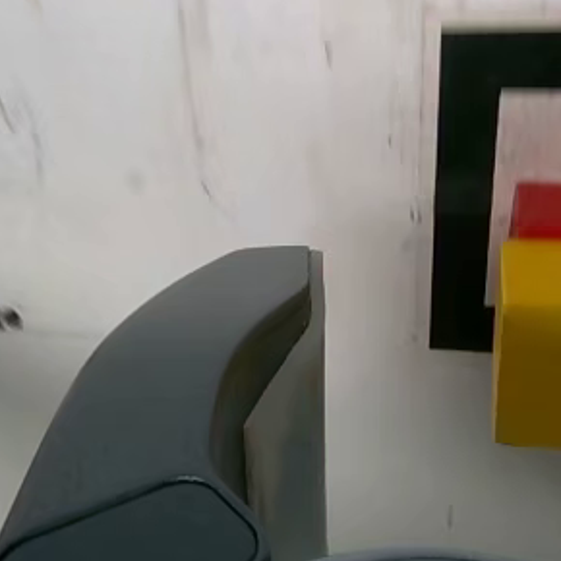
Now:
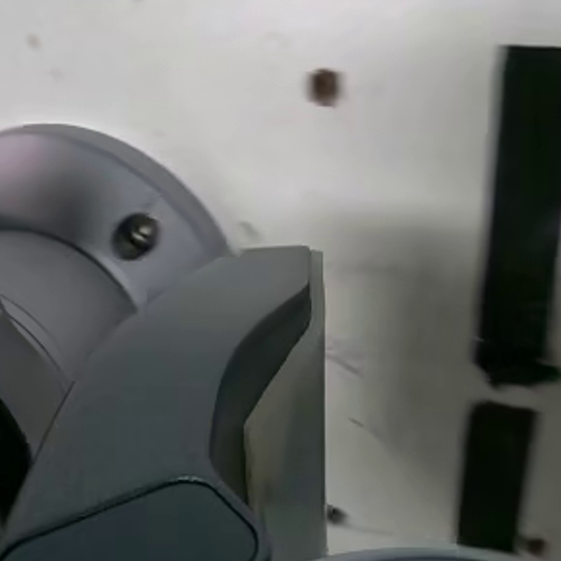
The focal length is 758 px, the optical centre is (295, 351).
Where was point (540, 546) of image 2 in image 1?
[16, 320]
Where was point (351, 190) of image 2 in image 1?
out of view
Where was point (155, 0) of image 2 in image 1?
out of view
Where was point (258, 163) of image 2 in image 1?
out of view
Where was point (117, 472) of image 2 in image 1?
on the gripper
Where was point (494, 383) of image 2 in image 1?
out of view
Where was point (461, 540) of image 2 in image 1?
out of view
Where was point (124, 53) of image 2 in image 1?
out of view
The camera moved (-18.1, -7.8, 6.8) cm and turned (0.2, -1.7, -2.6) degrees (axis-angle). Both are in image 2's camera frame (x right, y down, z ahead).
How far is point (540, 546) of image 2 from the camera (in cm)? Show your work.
Match in image 1: (16, 320)
Lens distortion: small
Corrected for the turn = (16, 320) rotated by (-0.2, 1.7, 2.6) degrees = (43, 311)
Disparity in x = 43 - 540 = -497 px
Pixels from centre = 43 - 295 = -252 px
Depth = (focal length * move right - pixels from centre * move ahead) / disparity = (758 * (-18.1) - (-252) * 6.8) / (-497) = (-13719.8 - (-1713.6)) / (-497) = -12006.2 / (-497) = 24.2 cm
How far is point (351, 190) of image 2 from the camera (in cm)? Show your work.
Match in image 1: out of view, so can't triangulate
Estimated depth ~ 19.9 cm
